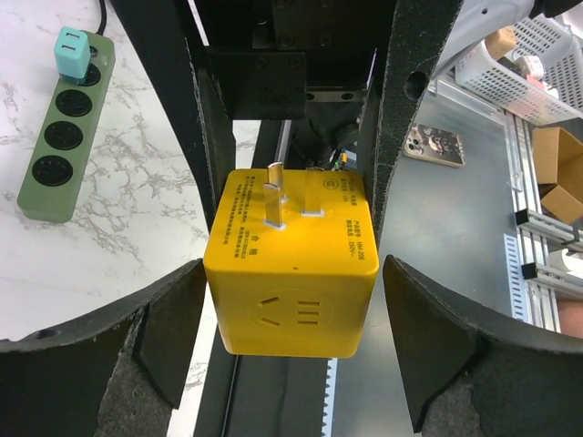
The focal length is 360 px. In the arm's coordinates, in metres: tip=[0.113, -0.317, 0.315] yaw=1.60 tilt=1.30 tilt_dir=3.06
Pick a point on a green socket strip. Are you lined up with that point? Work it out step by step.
Green socket strip: at (51, 184)
Where the gripper would land, going straight down: (292, 264)
Gap right in the picture ≈ -0.173 m
Gap up in the picture ≈ 0.139 m
Picture right, in the arm's axes = (cos(yaw), sin(yaw)) = (cos(1.60), sin(1.60)) = (-0.029, 1.000)
Picture up, in the arm's axes = (-sin(yaw), cos(yaw)) = (-1.000, -0.029)
Move = gap right × picture right + gap up × picture up = -0.173 × (-0.029, 1.000) + 0.139 × (-1.000, -0.029) = (-0.134, -0.177) m
New position = tip + move = (0.113, -0.317) + (-0.134, -0.177) = (-0.021, -0.494) m
Distance to move = √((-0.134)² + (-0.177)²) = 0.222 m
Lined up (within 0.02 m)? 0.222 ≥ 0.02, so no
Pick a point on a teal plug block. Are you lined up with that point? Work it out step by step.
Teal plug block: at (71, 47)
Where the gripper would land, going straight down: (292, 264)
Gap right in the picture ≈ -0.177 m
Gap up in the picture ≈ 0.281 m
Picture right, in the arm's axes = (cos(yaw), sin(yaw)) = (cos(1.60), sin(1.60)) = (-0.029, 1.000)
Picture up, in the arm's axes = (-sin(yaw), cos(yaw)) = (-1.000, -0.029)
Move = gap right × picture right + gap up × picture up = -0.177 × (-0.029, 1.000) + 0.281 × (-1.000, -0.029) = (-0.276, -0.185) m
New position = tip + move = (0.113, -0.317) + (-0.276, -0.185) = (-0.163, -0.502) m
Distance to move = √((-0.276)² + (-0.185)²) = 0.332 m
Lined up (within 0.02 m)? 0.332 ≥ 0.02, so no
